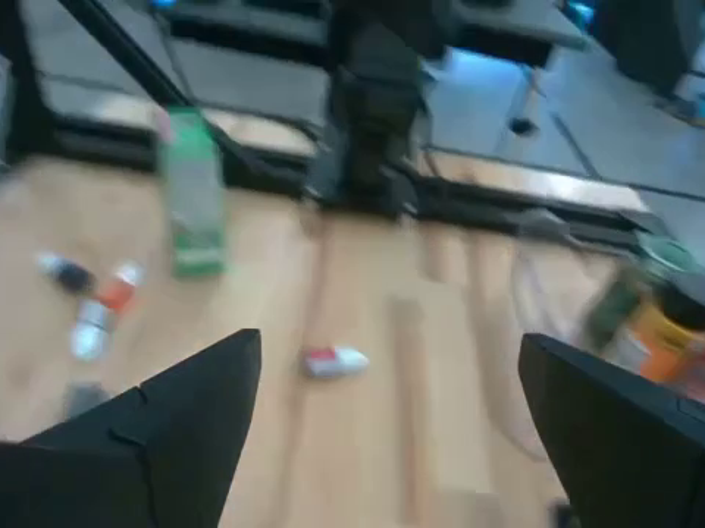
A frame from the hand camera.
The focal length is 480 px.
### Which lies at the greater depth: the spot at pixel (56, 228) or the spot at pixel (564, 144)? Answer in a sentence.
It's the spot at pixel (564, 144).

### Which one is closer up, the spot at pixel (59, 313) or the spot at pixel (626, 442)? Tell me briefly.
The spot at pixel (626, 442), it seems.

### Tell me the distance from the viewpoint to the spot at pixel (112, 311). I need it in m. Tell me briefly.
Around 0.371 m.

